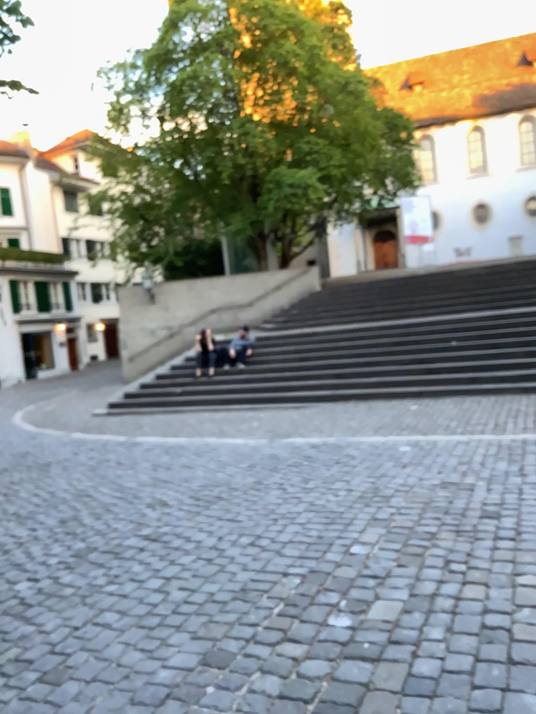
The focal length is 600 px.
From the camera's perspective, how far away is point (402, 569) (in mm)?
3326

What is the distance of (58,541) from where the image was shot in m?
4.48

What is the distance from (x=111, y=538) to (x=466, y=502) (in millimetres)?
2598

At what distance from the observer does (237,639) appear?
109 inches

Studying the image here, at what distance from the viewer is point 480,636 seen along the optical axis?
8.43ft

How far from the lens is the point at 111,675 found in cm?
258

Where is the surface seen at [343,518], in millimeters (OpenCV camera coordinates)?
(547, 1212, 4301)

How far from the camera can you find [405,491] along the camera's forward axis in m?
4.82

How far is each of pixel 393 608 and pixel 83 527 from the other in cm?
277

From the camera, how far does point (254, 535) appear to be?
4.14 m

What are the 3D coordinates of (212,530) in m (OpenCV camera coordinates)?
(-0.39, 1.31, 4.35)

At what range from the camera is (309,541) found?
391 centimetres

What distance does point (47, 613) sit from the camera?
3250 mm

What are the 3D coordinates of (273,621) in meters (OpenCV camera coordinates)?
(0.03, 1.31, 2.89)
